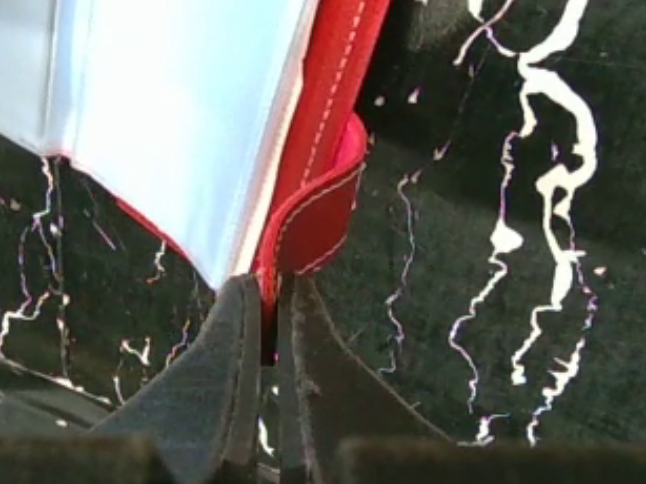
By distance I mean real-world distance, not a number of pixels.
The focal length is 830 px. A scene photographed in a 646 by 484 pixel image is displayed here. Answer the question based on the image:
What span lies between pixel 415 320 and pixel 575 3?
88mm

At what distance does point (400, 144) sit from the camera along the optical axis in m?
0.19

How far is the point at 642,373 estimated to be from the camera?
0.647 feet

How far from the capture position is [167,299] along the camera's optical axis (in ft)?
0.80

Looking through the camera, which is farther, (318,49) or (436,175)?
(436,175)

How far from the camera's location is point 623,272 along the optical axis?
0.615 feet

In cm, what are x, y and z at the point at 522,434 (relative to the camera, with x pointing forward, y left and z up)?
(21.9, -5.1, -4.9)

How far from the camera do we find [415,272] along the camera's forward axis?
0.681 ft

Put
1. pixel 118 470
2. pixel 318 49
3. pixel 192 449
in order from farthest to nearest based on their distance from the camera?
pixel 318 49 → pixel 192 449 → pixel 118 470

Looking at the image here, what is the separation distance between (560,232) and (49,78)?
12.9cm

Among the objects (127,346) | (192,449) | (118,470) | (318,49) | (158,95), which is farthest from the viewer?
(127,346)

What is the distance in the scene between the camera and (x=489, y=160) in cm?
18.7

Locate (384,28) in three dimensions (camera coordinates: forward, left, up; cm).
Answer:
(18.1, -1.3, 4.7)

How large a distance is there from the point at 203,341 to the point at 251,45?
0.252ft

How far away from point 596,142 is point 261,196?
0.07 meters

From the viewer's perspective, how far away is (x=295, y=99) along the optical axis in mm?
167

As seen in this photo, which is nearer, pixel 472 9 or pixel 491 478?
pixel 491 478

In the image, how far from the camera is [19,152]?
24.0 centimetres

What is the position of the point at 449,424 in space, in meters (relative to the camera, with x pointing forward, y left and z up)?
(0.226, -0.033, -0.048)

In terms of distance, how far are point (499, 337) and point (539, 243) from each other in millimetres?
29

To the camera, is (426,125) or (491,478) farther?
(426,125)

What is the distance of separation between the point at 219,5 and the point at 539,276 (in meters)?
0.10

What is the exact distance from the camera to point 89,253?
0.25 meters
